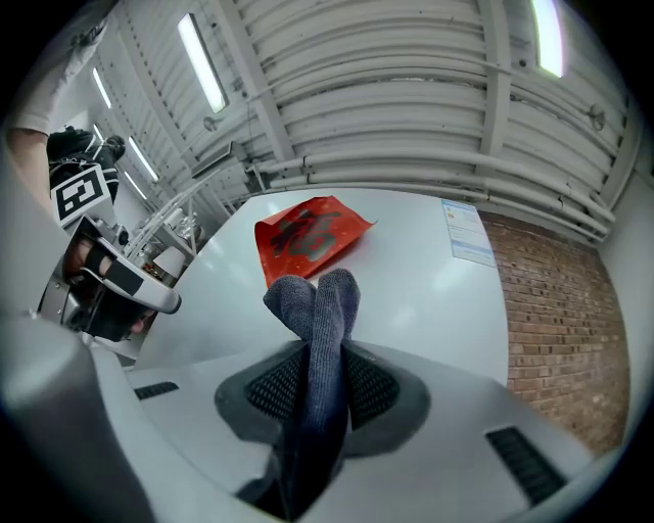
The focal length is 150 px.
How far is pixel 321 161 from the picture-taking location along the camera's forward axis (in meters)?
1.133

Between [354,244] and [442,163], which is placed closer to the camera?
[354,244]

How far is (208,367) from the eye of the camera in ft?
0.431

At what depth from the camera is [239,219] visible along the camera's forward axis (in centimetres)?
32.1

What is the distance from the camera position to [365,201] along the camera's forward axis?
0.796 feet

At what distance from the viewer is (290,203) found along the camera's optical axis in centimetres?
29.1

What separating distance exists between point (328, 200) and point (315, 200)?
0.077 ft

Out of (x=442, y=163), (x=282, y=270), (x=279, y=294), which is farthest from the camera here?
(x=442, y=163)

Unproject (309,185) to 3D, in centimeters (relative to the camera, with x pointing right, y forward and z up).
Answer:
(-16.5, 134.7, 74.3)

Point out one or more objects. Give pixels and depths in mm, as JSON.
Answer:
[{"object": "cloth", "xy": [319, 307], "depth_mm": 102}, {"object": "sticker", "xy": [310, 237], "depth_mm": 203}]

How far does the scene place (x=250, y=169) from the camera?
1.442 metres

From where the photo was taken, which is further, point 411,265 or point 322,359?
point 411,265

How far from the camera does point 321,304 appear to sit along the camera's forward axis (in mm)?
103

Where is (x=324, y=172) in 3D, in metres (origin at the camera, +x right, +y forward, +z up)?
(-0.021, 1.264, 0.831)

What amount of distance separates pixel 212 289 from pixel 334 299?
205 millimetres

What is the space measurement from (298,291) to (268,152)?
212.4 cm

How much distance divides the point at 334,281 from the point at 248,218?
0.935ft

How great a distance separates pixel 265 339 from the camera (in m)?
0.142
